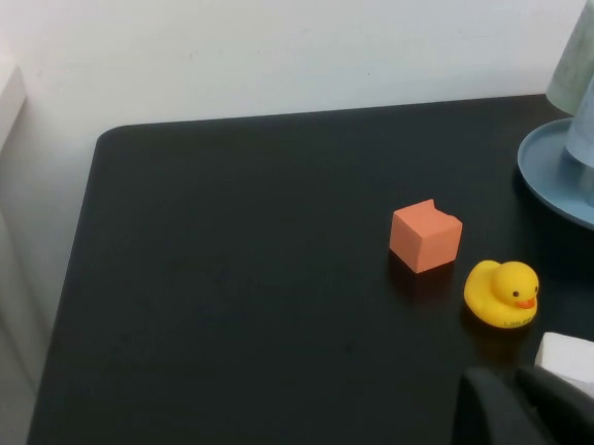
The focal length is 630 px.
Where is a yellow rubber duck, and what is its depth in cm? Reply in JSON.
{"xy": [500, 294], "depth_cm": 45.2}
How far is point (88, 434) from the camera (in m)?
0.393
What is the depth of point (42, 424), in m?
0.399
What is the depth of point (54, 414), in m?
0.405
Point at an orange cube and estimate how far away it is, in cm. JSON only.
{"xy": [426, 237], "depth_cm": 48.6}
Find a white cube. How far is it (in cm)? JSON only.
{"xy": [568, 362], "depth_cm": 41.1}
